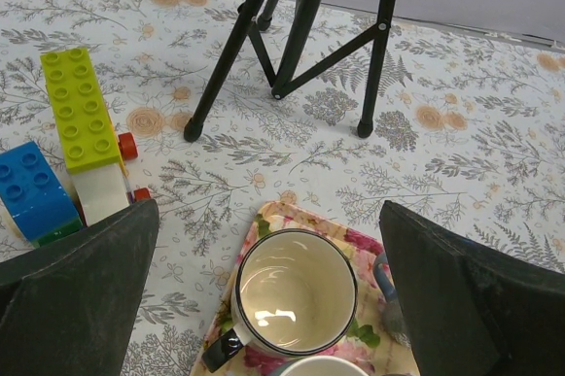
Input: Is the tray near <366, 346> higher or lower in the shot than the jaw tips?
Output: lower
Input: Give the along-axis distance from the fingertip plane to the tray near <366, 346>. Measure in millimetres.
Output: 12 mm
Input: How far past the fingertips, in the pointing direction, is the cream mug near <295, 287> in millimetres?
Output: 57 mm
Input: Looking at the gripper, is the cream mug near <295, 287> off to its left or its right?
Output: right
